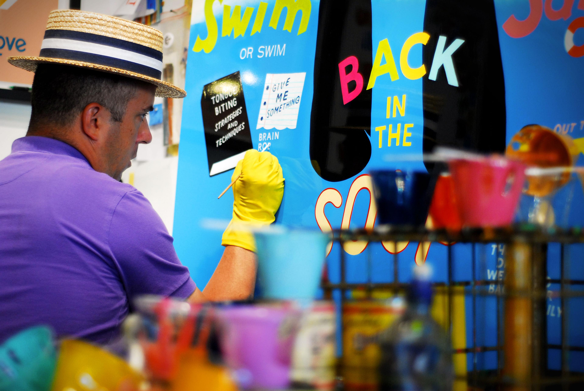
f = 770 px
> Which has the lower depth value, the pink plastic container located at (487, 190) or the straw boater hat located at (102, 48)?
The pink plastic container.
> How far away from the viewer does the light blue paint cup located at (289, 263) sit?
89 centimetres.
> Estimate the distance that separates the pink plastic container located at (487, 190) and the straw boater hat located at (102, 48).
79 centimetres.
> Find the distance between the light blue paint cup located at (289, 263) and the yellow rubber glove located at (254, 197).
59 centimetres.
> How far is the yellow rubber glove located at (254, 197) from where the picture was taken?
147 centimetres.
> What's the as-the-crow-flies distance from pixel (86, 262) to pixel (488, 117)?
68 centimetres.
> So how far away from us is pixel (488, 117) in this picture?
124 centimetres.
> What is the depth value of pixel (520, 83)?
121 centimetres.
